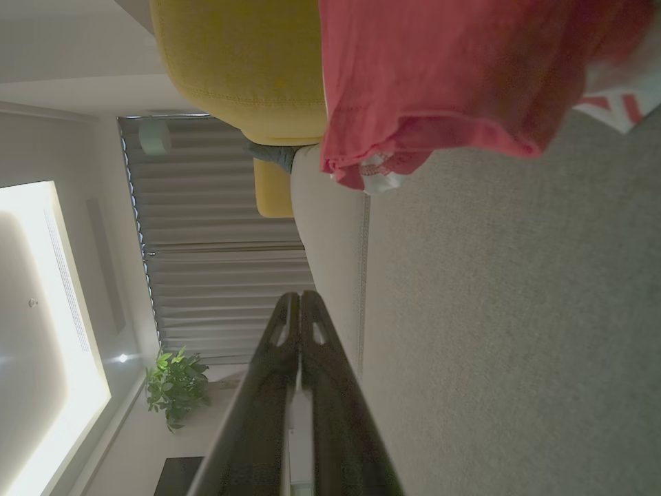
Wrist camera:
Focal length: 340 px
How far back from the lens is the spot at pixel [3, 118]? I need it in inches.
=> Roughly 86.9in from the viewpoint.
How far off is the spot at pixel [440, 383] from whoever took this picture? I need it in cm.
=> It's about 23.4cm away.
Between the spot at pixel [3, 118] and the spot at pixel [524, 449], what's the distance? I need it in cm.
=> That's roughly 332.9cm.
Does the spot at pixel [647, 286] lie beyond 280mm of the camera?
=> Nope.
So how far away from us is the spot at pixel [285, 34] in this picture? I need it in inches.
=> Roughly 19.2in from the viewpoint.
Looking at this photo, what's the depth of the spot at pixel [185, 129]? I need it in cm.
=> Roughly 358.6cm.
